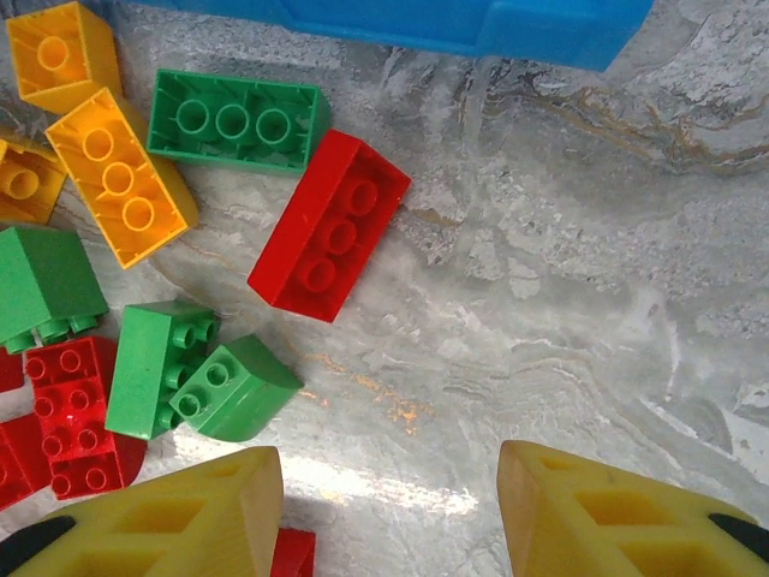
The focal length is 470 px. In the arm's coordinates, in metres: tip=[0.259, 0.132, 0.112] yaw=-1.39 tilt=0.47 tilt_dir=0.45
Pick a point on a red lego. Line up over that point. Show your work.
Red lego: at (349, 195)
Where the gripper would land: (422, 379)
Gap right in the picture ≈ -0.023 m
Gap up in the picture ≈ 0.069 m
Picture right, in the arm's axes = (cos(yaw), sin(yaw)) = (cos(-1.39), sin(-1.39)) = (0.180, -0.984)
Picture up, in the arm's axes = (-sin(yaw), cos(yaw)) = (0.984, 0.180)
Move = gap right · picture right + gap up · picture up = -0.023 · (0.180, -0.984) + 0.069 · (0.984, 0.180) = (0.064, 0.035) m
Target = tip + move = (0.259, 0.132) + (0.064, 0.035) = (0.323, 0.167) m
Length of the move = √(0.064² + 0.035²) = 0.073 m
Already lined up (within 0.02 m)? 0.073 ≥ 0.02, so no
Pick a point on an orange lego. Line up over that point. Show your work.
Orange lego: at (139, 201)
Where the gripper would land: (422, 379)
Gap right in the picture ≈ -0.108 m
Gap up in the picture ≈ 0.073 m
Picture right, in the arm's axes = (cos(yaw), sin(yaw)) = (cos(-1.39), sin(-1.39)) = (0.180, -0.984)
Picture up, in the arm's axes = (-sin(yaw), cos(yaw)) = (0.984, 0.180)
Move = gap right · picture right + gap up · picture up = -0.108 · (0.180, -0.984) + 0.073 · (0.984, 0.180) = (0.052, 0.119) m
Target = tip + move = (0.259, 0.132) + (0.052, 0.119) = (0.311, 0.251) m
Length of the move = √(0.052² + 0.119²) = 0.130 m
Already lined up (within 0.02 m)? 0.130 ≥ 0.02, so no
